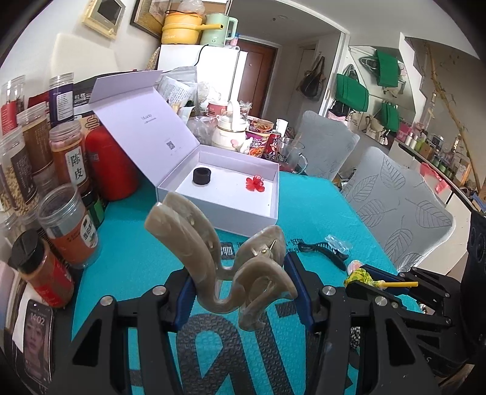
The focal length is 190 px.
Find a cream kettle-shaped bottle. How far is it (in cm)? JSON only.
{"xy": [230, 132], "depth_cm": 46.2}
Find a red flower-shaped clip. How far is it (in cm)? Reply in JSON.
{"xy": [254, 184], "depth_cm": 45.7}
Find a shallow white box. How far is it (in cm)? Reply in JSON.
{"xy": [134, 113], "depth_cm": 30.5}
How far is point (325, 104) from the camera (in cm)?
165.2
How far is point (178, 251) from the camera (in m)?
0.081
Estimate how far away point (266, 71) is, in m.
3.135
